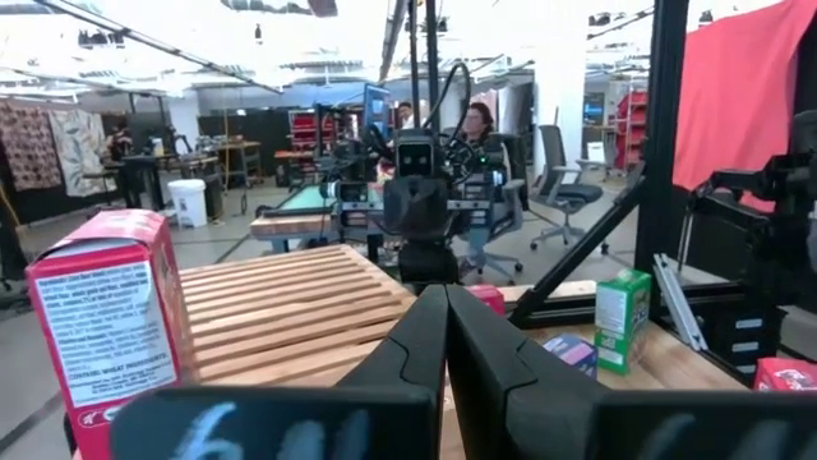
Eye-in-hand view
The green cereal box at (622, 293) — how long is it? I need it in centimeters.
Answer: 13.3 centimeters.
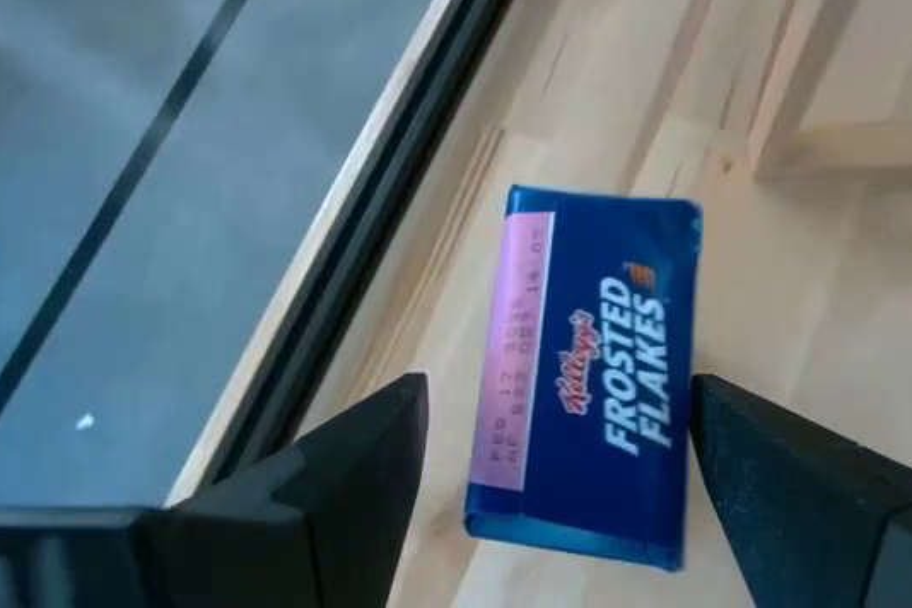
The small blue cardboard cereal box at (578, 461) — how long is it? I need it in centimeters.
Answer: 6.7 centimeters.
